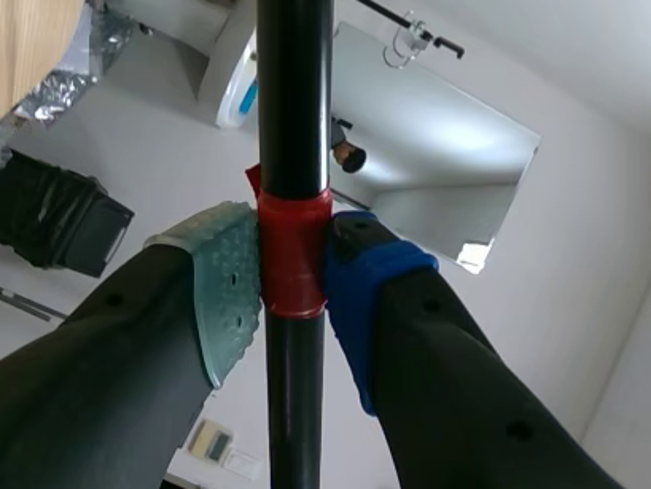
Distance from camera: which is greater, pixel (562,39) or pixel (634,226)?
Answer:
pixel (634,226)
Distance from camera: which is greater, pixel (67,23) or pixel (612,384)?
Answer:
pixel (612,384)
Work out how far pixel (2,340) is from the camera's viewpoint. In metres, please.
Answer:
2.25 m
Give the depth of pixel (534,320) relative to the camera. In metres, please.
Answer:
2.51 m
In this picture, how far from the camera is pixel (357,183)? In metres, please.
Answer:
2.45 m
